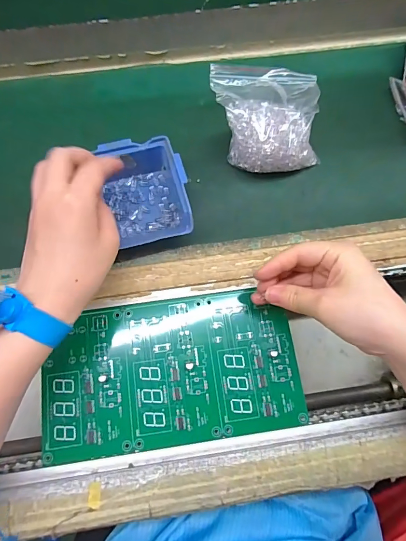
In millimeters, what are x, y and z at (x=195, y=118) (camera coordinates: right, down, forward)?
(-8, -172, 402)

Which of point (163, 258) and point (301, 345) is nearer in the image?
point (163, 258)

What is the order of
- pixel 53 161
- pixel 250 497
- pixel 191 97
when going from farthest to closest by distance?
pixel 191 97 > pixel 250 497 > pixel 53 161

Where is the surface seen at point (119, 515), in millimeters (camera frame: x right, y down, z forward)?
(-66, 193, 288)

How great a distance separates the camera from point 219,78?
0.357 m

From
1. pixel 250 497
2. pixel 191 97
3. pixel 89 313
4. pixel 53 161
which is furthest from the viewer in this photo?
pixel 191 97

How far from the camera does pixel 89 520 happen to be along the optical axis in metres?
0.286

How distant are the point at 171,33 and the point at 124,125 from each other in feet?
0.355

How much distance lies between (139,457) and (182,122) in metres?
0.340

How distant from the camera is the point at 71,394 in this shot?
1.047 feet

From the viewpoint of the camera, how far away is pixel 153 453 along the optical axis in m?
0.307

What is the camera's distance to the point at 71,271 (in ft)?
0.844

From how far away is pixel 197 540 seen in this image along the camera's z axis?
0.390 metres

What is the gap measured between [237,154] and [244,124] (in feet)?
0.110

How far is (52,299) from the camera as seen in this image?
254 millimetres

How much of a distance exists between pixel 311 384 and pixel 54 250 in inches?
13.09

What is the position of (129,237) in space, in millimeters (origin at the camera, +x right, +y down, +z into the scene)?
(-72, -32, 347)

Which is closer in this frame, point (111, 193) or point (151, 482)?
point (151, 482)

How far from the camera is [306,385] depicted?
43.6 cm

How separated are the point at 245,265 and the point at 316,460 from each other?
0.572 feet

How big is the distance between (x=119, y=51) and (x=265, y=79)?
6.57 inches

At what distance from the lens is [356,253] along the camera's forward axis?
0.911 ft
